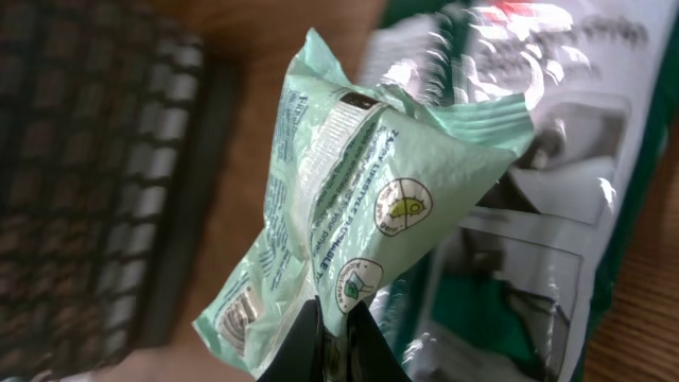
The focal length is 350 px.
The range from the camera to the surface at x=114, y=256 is 299 millimetres.
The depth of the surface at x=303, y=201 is 99 millimetres.
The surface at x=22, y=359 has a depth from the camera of 277 millimetres.
